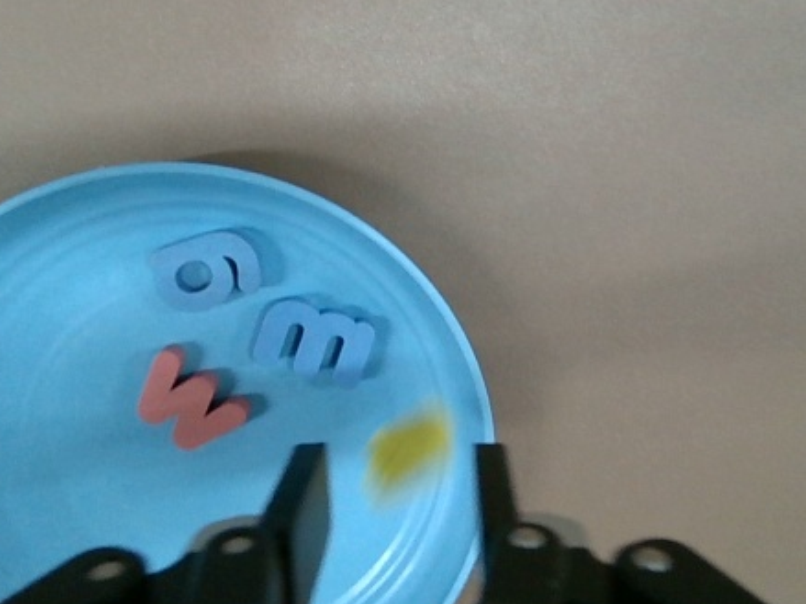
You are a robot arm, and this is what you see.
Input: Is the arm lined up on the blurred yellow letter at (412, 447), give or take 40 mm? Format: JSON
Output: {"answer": true}
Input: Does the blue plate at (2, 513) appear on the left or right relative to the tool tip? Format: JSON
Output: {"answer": "left"}
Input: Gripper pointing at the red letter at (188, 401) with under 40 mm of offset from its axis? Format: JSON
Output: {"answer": false}
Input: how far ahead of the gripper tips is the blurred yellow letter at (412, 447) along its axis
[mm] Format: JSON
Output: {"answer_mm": 79}
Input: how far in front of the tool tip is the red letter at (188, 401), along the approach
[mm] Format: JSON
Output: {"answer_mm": 67}
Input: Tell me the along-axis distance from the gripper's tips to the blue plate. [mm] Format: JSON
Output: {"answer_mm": 66}
